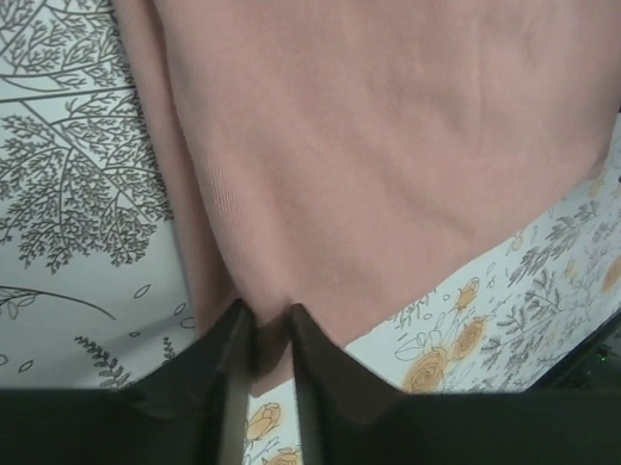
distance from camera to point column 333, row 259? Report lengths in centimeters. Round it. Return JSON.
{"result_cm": 17}
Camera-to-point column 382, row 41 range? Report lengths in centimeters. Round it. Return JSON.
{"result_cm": 16}
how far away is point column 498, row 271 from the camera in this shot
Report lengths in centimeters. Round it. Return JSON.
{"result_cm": 28}
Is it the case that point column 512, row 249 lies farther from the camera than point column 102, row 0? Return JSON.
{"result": true}
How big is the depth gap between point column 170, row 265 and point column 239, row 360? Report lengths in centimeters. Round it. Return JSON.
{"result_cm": 5}
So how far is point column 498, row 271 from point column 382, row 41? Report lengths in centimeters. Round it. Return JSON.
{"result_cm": 18}
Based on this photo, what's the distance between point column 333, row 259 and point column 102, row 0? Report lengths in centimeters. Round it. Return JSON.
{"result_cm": 10}
